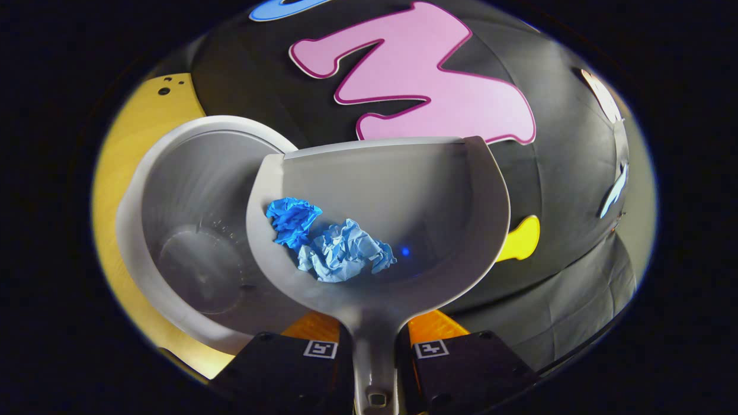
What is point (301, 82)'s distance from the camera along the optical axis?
0.763 ft

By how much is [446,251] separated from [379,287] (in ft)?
0.19

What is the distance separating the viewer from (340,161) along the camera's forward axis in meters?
0.15

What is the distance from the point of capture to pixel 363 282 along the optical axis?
0.441 feet

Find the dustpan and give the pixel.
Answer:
(441, 189)

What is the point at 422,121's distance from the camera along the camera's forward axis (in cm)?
25.3

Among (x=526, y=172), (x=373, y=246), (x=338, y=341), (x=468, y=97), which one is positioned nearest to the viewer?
(x=338, y=341)

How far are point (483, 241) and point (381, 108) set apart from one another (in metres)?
0.25

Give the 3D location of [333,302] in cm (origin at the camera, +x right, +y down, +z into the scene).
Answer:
(-2.4, 7.1, 11.0)

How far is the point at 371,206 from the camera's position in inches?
5.86

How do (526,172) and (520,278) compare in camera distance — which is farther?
(520,278)

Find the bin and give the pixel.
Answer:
[163,189]

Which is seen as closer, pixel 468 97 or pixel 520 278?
pixel 468 97

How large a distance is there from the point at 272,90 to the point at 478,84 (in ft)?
1.12

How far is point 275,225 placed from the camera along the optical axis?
141 mm

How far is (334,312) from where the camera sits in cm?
9.8

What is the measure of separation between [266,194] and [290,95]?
0.23 meters

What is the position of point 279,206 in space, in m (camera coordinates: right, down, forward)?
(-0.072, -0.001, 0.139)

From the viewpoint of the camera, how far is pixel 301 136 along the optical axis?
291 mm
